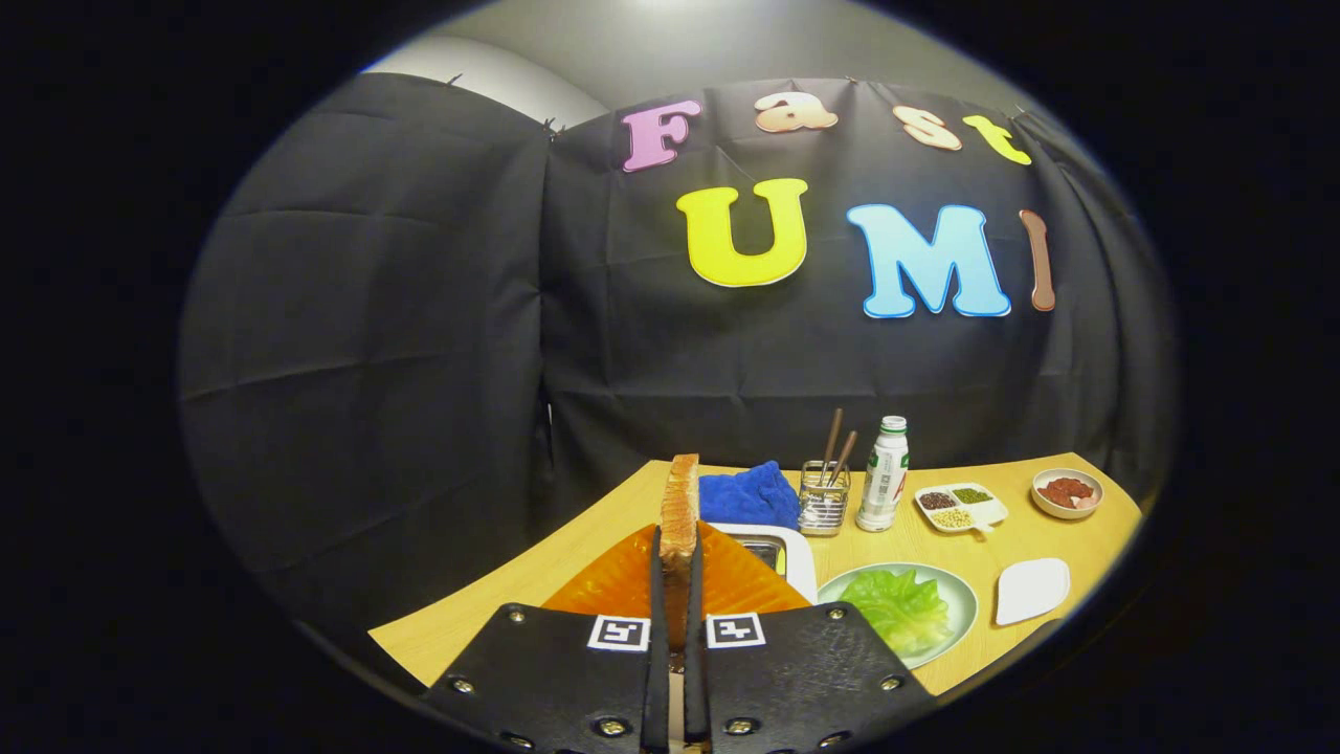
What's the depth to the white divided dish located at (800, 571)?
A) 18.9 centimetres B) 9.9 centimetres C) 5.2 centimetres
A
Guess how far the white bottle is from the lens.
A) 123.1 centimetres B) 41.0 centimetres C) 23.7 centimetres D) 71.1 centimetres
B
